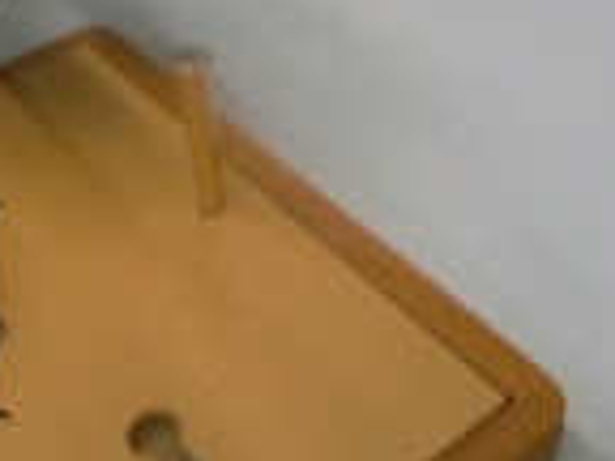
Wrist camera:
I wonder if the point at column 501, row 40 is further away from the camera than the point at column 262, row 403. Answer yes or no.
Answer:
yes
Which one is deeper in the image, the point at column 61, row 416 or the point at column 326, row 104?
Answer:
Of the point at column 326, row 104 and the point at column 61, row 416, the camera is farther from the point at column 326, row 104.
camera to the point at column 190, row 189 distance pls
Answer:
The depth of the point at column 190, row 189 is 21.1 cm.
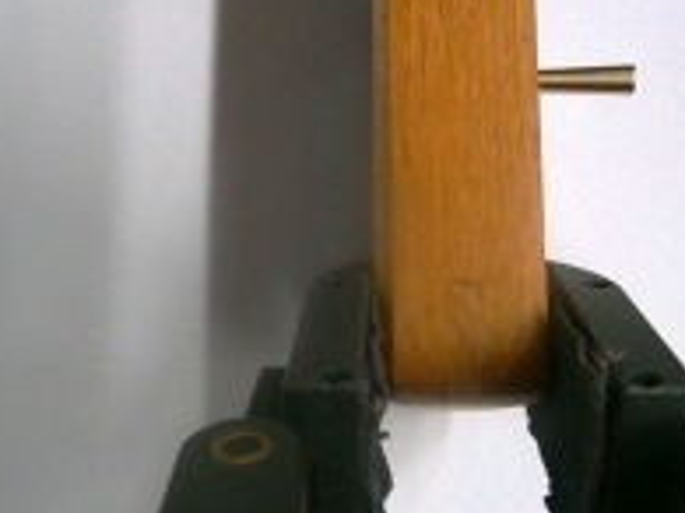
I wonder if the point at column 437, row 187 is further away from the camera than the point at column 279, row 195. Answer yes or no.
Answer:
no
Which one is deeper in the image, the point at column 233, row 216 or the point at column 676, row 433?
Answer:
Of the point at column 676, row 433 and the point at column 233, row 216, the camera is farther from the point at column 233, row 216.
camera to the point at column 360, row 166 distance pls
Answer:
The depth of the point at column 360, row 166 is 20.5 cm.
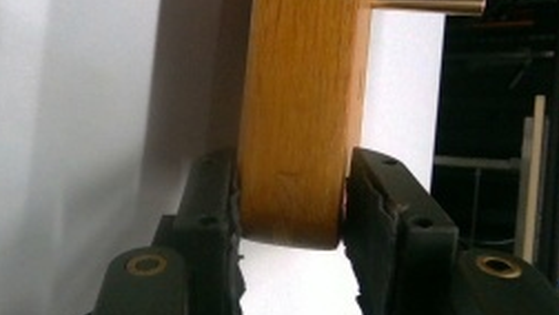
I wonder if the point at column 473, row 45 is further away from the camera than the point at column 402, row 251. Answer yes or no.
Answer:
yes
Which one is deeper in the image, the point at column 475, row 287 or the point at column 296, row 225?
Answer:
Of the point at column 296, row 225 and the point at column 475, row 287, the camera is farther from the point at column 296, row 225.
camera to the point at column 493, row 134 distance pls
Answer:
The depth of the point at column 493, row 134 is 171.7 cm.
